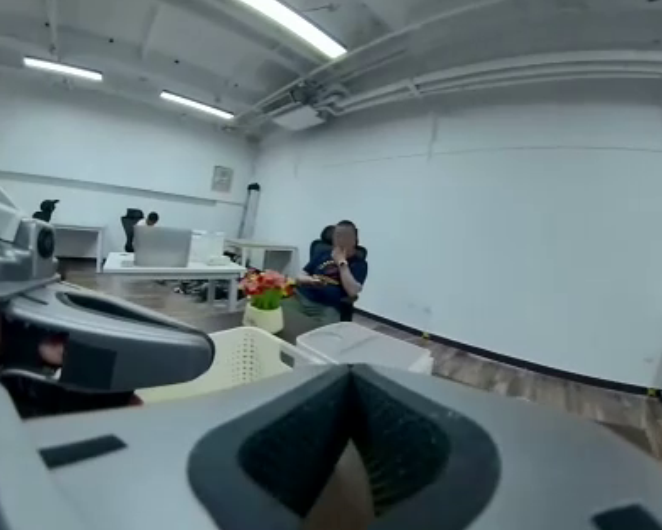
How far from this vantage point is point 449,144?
2460 mm

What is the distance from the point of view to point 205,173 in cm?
493.1

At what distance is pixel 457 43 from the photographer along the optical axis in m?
1.986

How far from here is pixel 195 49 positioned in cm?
266.9

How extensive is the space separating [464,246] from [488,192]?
0.606 meters

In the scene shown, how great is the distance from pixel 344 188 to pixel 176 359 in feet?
12.020

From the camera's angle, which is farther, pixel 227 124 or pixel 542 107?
pixel 227 124

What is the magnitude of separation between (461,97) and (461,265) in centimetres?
193.5

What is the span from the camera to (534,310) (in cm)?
192.2

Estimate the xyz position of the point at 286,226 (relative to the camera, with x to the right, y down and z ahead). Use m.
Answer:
(-0.808, -0.703, 4.580)

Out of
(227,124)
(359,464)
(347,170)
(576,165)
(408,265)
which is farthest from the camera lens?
(227,124)

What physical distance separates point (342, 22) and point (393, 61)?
82.0 centimetres

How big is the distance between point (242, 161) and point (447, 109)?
4.557 m

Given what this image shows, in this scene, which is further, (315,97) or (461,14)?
(315,97)

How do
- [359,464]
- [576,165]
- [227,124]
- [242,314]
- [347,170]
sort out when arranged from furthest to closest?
[227,124] → [347,170] → [576,165] → [242,314] → [359,464]

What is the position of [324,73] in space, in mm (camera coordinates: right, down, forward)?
(-141, -2681, 3005)

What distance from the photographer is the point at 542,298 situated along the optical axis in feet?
6.125

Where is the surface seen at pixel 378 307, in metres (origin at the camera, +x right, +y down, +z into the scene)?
(0.595, 0.542, 3.176)

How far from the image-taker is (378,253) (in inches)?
124.48

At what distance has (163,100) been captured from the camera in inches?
144.52

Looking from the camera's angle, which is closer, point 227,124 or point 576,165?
point 576,165

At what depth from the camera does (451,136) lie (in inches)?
95.87

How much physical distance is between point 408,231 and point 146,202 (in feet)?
15.657
